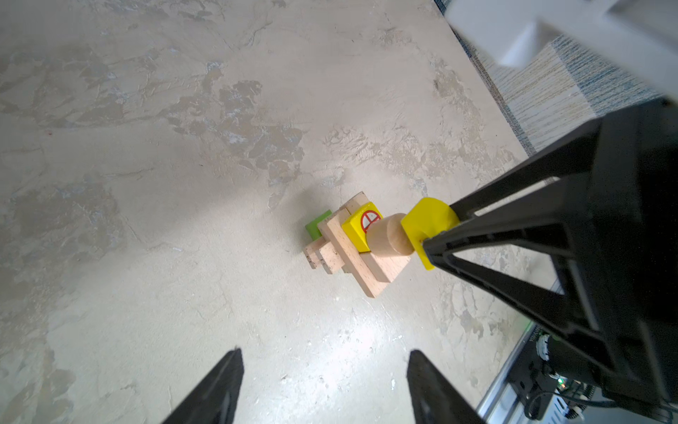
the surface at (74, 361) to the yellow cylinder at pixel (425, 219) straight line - 31.3 centimetres
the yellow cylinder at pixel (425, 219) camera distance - 14.8 centimetres
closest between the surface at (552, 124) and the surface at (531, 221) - The surface at (531, 221)
